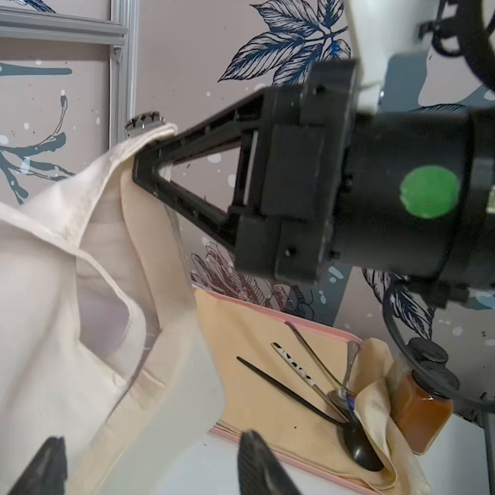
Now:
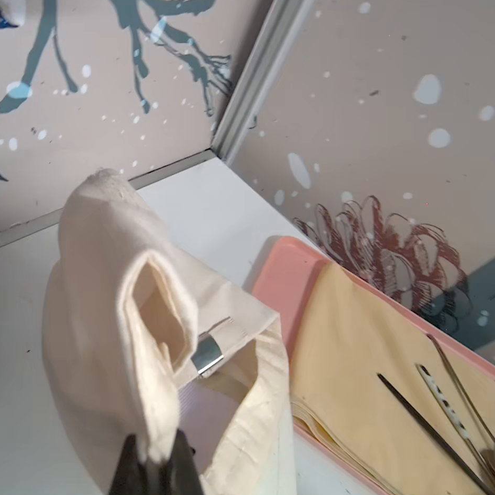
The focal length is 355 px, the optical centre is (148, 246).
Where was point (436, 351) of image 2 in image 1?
[292, 332]
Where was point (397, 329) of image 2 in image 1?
[254, 322]
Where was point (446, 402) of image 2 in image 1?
[295, 363]
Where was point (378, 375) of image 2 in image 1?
[237, 358]
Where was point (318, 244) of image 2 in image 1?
[205, 285]
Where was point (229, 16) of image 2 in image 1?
[84, 146]
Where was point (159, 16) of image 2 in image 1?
[22, 157]
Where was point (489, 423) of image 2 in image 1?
[335, 372]
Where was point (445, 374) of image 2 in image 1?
[299, 346]
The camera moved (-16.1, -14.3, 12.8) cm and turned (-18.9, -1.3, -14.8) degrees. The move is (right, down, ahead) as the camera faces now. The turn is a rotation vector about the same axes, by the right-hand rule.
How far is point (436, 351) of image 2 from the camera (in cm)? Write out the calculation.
In image 1: (292, 332)
Lens distortion: small, but non-square pixels can throw off triangulation
Depth by eye ~ 49.5 cm
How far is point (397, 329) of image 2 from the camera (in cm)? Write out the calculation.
In image 1: (254, 322)
Lens distortion: small, but non-square pixels can throw off triangulation
Depth by eye ~ 49.4 cm
